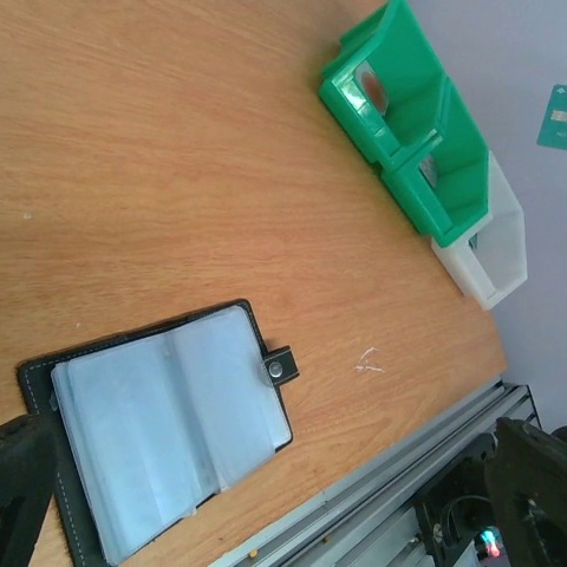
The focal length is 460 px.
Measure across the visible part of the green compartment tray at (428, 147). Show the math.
Physical span ~ 26.6 cm
Edge pixels: (350, 31), (482, 216)
Apparent span = sqrt((482 - 350)**2 + (216 - 31)**2) = 227 px
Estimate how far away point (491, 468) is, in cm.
9.2
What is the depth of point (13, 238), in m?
0.23
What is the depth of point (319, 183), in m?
0.44
